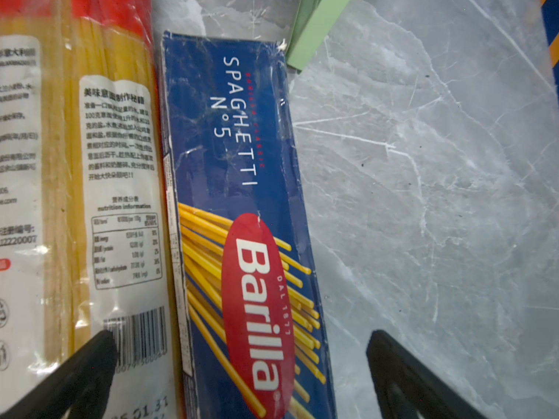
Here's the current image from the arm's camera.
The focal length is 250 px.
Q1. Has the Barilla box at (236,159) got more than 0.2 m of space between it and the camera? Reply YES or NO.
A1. NO

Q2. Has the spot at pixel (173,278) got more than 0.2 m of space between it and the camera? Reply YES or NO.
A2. NO

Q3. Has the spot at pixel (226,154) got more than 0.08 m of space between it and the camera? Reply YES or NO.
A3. YES

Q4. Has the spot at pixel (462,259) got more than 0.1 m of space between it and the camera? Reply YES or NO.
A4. YES

